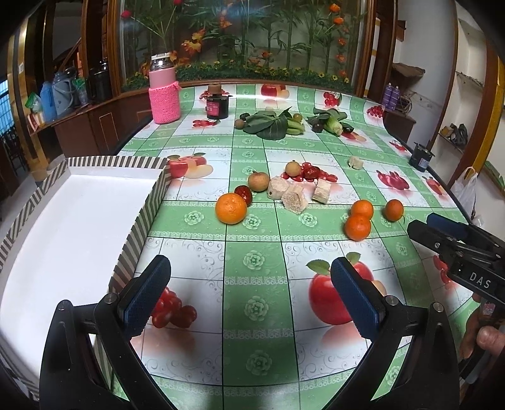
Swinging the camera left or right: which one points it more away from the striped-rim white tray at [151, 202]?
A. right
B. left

A.

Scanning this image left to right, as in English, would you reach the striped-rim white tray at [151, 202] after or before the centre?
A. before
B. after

A.

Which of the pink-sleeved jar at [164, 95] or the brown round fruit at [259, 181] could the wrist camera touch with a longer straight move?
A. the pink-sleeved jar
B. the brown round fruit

A.

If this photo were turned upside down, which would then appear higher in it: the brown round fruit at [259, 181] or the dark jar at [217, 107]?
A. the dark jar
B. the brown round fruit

B.

